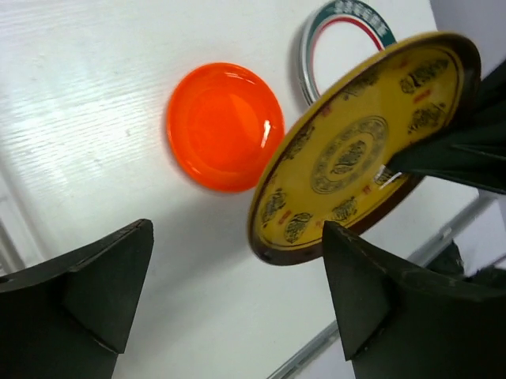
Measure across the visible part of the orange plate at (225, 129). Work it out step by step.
Actual size ≈ 14.7 cm
Edge pixels: (192, 177), (252, 73)
Size in pixels = √((252 - 192)² + (177 - 73)²) = 120 px
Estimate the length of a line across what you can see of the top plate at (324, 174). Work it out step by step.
Actual size ≈ 14.3 cm
Edge pixels: (256, 253), (469, 40)
Size in pixels = √((469 - 256)² + (253 - 40)²) = 301 px
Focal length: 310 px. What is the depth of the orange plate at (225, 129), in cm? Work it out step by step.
Depth = focal length × actual size / size in pixels = 310 × 14.7 / 120 = 38.0 cm
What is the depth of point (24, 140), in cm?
28.1
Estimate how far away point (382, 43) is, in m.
0.47
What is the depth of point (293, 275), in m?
0.42
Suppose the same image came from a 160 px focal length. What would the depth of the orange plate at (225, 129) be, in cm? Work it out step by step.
Depth = focal length × actual size / size in pixels = 160 × 14.7 / 120 = 19.6 cm
